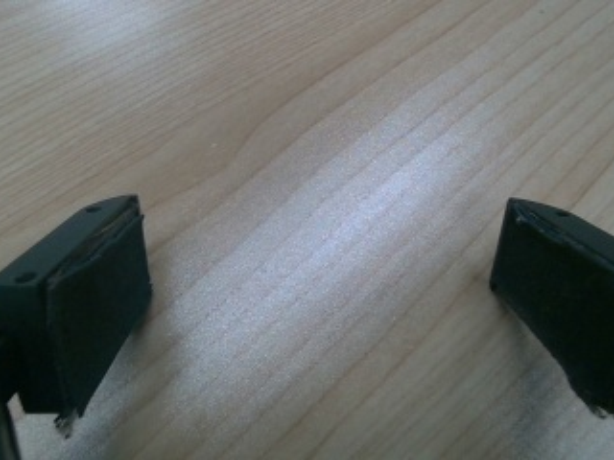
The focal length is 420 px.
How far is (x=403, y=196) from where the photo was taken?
11.4 cm

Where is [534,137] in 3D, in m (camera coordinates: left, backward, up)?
(-0.067, -0.125, 0.028)

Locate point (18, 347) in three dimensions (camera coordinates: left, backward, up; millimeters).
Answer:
(43, -61, -18)

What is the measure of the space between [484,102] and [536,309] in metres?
0.072

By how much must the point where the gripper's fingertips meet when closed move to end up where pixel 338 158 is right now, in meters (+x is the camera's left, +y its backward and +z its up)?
(-0.003, -0.006, 0.022)

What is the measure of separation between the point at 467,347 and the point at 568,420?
1.02 inches

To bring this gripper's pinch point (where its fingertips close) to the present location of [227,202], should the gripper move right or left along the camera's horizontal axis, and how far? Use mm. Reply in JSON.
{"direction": "left", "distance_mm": 28}

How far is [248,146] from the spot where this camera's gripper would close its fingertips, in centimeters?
3.5

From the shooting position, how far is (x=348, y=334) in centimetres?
9.9

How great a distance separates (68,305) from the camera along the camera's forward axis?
63 millimetres

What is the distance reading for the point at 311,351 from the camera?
9.7 centimetres

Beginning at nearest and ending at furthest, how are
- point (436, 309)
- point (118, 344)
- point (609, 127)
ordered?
point (118, 344) < point (436, 309) < point (609, 127)

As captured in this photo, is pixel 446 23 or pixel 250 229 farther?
pixel 446 23

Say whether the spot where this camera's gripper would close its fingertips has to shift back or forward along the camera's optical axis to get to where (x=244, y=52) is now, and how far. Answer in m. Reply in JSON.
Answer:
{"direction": "forward", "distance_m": 0.020}

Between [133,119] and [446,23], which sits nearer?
[133,119]

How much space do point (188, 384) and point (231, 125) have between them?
0.233 feet

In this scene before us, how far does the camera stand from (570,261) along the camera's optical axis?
0.242 ft

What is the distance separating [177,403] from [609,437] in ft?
0.313

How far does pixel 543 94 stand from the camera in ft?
0.431

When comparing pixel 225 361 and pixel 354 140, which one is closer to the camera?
pixel 225 361

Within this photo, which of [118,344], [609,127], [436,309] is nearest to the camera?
[118,344]

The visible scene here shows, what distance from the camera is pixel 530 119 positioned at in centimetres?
12.7

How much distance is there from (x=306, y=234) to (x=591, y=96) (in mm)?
102

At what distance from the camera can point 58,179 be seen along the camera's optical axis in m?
0.111

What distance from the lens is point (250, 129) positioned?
0.120m

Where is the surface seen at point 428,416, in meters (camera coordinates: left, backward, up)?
(-0.027, -0.093, -0.041)
